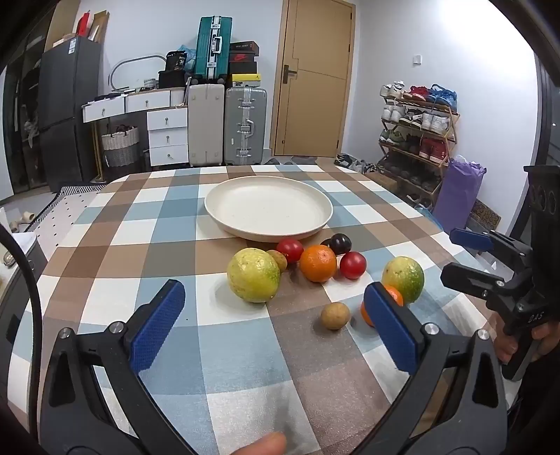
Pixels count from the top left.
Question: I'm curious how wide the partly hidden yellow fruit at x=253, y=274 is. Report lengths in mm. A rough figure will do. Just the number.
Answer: 54

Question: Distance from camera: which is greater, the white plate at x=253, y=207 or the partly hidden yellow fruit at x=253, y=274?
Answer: white plate

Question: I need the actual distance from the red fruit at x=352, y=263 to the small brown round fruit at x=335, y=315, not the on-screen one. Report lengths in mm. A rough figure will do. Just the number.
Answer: 84

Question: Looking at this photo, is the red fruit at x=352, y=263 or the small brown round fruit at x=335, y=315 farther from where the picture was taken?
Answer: red fruit

